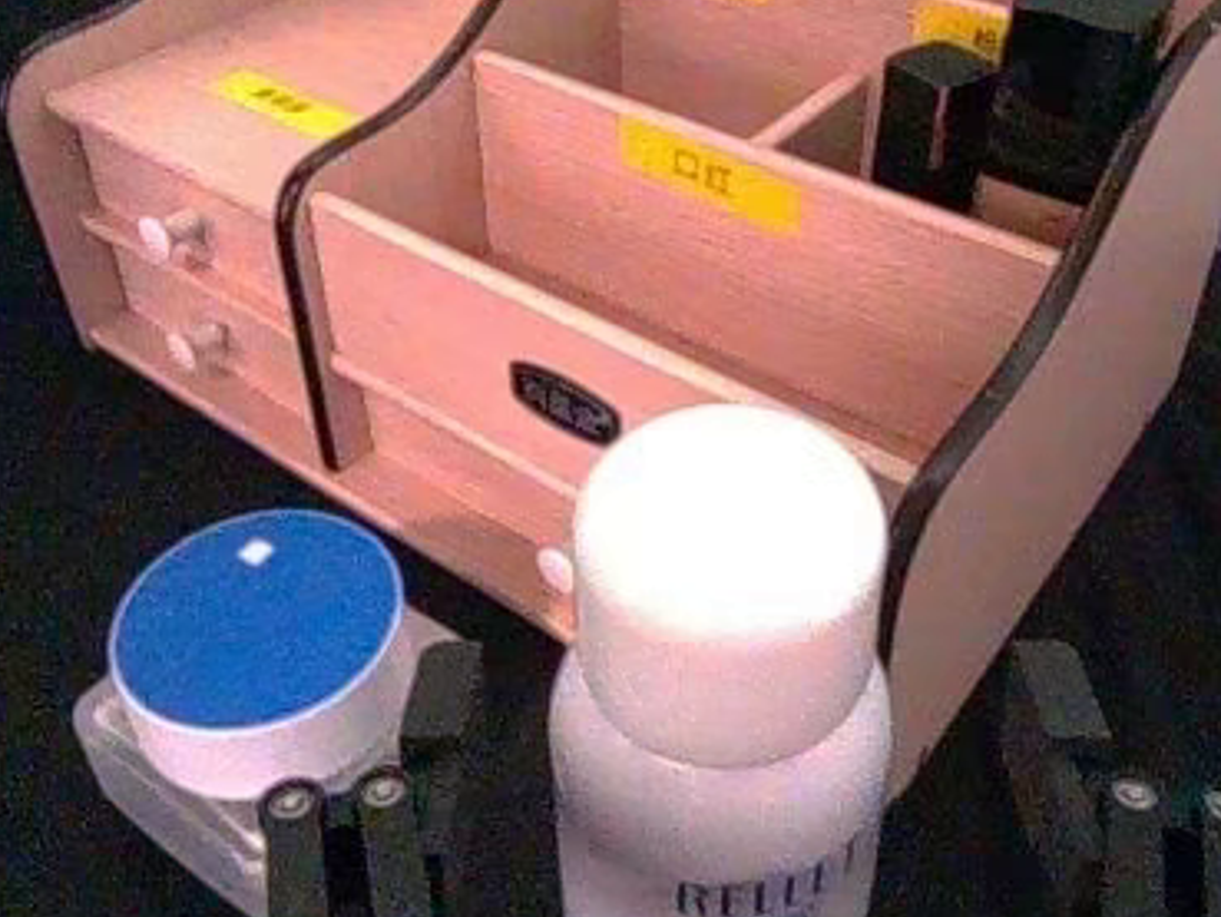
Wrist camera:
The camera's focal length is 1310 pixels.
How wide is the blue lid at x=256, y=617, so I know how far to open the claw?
2.1 inches
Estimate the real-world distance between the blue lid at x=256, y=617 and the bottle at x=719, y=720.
5.3 inches
